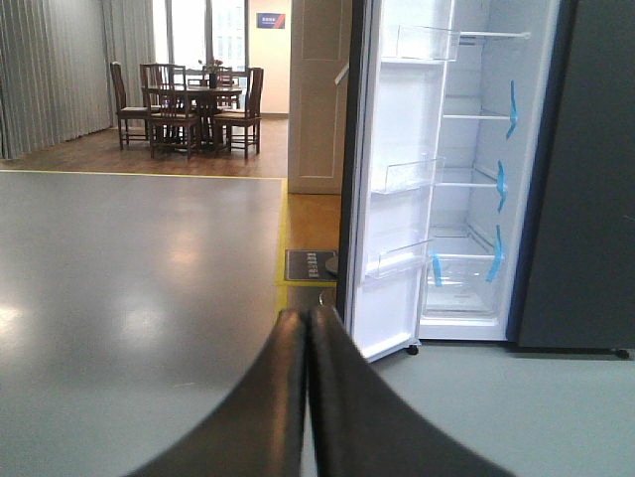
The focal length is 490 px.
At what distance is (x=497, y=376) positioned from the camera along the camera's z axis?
5.598 ft

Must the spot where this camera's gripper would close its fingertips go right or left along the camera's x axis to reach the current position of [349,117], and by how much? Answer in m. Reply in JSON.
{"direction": "right", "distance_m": 0.128}

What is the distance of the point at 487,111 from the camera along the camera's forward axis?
6.656ft

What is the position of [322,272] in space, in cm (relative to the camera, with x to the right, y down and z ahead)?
(9.2, 28.9, 252.9)

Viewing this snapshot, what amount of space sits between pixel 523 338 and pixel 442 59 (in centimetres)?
105.5

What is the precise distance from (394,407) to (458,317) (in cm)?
197.1

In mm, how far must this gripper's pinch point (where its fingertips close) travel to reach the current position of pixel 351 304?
1438

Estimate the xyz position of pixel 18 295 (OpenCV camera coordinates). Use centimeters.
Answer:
(-128.3, 35.3, 221.7)

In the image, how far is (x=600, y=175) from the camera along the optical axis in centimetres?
164.6

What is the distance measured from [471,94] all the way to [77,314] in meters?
1.895

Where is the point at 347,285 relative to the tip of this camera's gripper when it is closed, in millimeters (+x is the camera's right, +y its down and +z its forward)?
(131, 183, 1394)

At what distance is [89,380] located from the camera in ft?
5.348

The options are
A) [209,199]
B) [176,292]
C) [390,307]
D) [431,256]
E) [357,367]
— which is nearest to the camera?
[357,367]

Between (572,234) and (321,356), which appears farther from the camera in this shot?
(572,234)

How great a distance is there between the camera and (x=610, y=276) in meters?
1.747

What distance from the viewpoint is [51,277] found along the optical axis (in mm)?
2412

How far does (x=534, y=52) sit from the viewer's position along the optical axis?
1.668 m

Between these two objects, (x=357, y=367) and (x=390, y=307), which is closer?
(x=357, y=367)

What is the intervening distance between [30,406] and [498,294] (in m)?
1.638

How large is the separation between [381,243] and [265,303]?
0.813 metres

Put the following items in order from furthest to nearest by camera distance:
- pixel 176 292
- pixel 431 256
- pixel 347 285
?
pixel 176 292 → pixel 431 256 → pixel 347 285

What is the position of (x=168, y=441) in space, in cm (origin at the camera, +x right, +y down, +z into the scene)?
(-37.7, 61.9, 136.2)

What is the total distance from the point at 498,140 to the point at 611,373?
925 millimetres

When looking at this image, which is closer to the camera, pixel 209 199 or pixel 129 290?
pixel 129 290

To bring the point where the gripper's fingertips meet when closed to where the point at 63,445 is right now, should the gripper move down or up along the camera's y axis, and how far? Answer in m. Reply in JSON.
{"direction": "down", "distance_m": 0.591}

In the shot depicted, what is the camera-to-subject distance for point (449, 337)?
189.4 cm

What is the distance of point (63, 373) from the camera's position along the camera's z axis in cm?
166.5
